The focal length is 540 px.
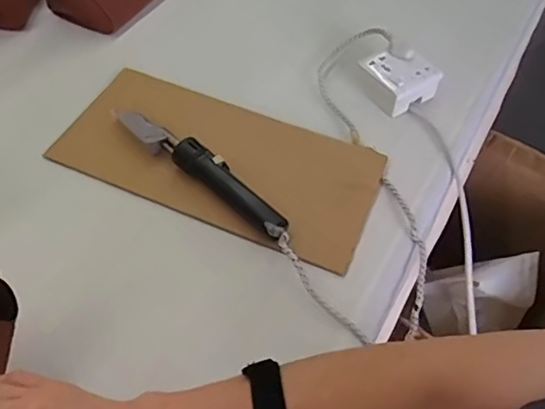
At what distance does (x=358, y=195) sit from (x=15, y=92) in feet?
1.93

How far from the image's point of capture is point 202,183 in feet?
2.10

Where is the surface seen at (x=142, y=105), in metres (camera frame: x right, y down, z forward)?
(-0.183, -0.139, 0.760)

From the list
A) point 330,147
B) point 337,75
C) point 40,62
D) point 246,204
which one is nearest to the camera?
point 246,204

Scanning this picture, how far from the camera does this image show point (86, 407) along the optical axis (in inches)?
14.33

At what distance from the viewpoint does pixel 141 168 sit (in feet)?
2.13

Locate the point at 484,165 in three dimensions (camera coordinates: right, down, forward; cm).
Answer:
(38.8, -7.2, 98.8)

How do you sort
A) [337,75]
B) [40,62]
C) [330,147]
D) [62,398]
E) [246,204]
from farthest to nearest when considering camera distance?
[40,62] > [337,75] > [330,147] > [246,204] > [62,398]

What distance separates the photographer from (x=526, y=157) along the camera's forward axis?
0.94m

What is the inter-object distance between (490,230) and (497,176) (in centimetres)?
12.7

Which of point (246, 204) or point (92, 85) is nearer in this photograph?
point (246, 204)

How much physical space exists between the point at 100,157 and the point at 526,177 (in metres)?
0.73

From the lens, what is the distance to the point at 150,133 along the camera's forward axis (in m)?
0.68

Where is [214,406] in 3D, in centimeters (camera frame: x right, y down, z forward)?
(-3.7, 13.0, 34.9)

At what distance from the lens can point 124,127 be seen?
2.239ft

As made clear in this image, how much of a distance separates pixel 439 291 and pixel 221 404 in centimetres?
65.3

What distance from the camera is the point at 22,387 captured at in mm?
367

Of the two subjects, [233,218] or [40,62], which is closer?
[233,218]

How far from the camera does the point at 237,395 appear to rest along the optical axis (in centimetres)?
35.5

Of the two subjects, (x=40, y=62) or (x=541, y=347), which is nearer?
(x=541, y=347)

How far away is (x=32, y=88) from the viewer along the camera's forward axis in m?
0.88

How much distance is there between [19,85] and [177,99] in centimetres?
30.3

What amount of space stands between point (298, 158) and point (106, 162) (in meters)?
0.24
